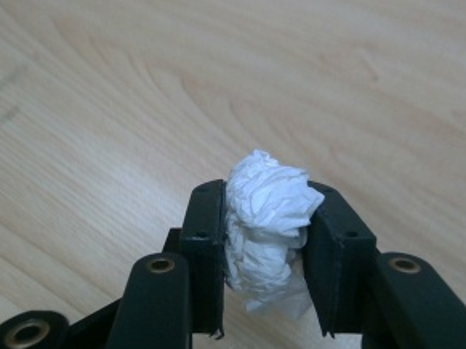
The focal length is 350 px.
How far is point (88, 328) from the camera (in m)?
0.064
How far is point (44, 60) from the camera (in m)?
0.192
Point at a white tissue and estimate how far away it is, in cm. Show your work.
Position in the image: (273, 200)
Edges: (227, 228), (305, 238)
Span in the image = sqrt((305 - 227)^2 + (238 - 228)^2) = 79 px
Physical span: about 2.0 cm
Distance = focal length * physical span / span in the image = 350 * 2.0 / 79 = 8.9 cm
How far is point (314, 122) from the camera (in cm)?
16.4
